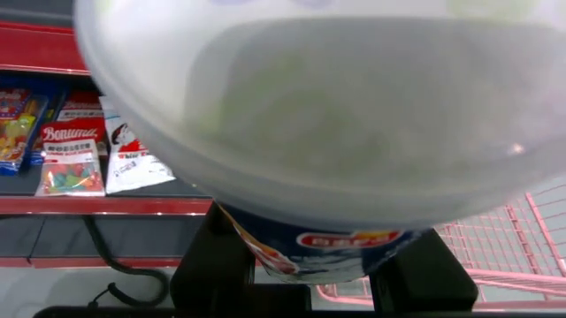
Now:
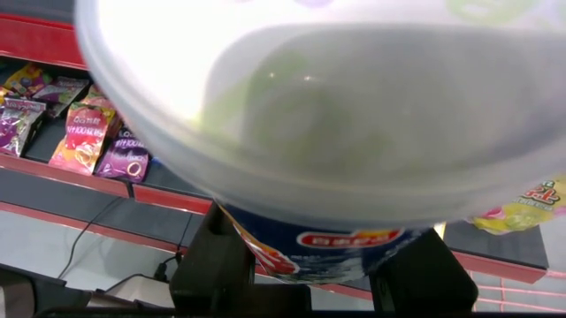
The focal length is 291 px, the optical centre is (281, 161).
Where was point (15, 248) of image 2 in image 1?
out of view
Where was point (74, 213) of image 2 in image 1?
out of view
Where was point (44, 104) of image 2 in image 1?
out of view
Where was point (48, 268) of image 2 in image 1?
out of view
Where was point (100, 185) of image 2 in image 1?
out of view
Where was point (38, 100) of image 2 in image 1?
out of view
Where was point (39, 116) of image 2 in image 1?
out of view
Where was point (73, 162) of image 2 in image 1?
out of view
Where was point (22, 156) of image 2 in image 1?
out of view
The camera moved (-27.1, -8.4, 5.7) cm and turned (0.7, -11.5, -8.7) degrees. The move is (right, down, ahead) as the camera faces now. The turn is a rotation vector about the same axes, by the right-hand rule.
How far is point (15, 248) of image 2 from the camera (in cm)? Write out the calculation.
Same point in image 1: out of view, so can't triangulate
Estimated depth: about 105.0 cm
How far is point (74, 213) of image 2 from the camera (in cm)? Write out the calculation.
Same point in image 1: out of view, so can't triangulate
Estimated depth: about 103.8 cm
